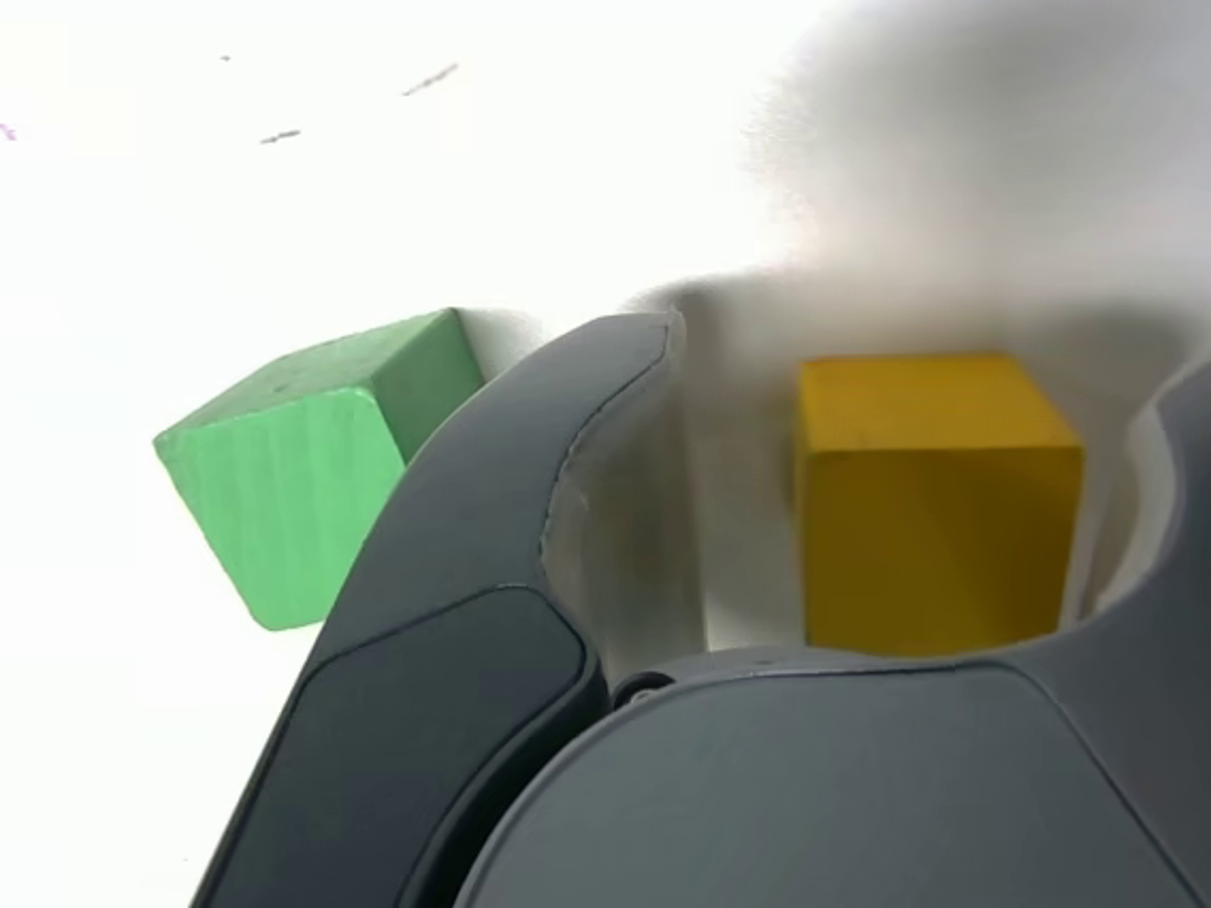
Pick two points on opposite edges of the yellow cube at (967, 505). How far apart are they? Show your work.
True size ≈ 4.2 cm
Opposite edges: (796, 505), (1077, 505)
Size in the image = 1077 - 796 = 281 px
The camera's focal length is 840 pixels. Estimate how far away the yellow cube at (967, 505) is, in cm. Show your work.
Depth = focal length * true size / size in the image = 840 * 4.2 / 281 = 12.6 cm
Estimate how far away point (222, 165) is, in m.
0.15
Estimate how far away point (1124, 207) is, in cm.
14.5
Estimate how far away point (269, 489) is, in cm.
13.4
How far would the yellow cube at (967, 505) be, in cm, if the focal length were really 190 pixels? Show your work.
Depth = focal length * true size / size in the image = 190 * 4.2 / 281 = 2.8 cm
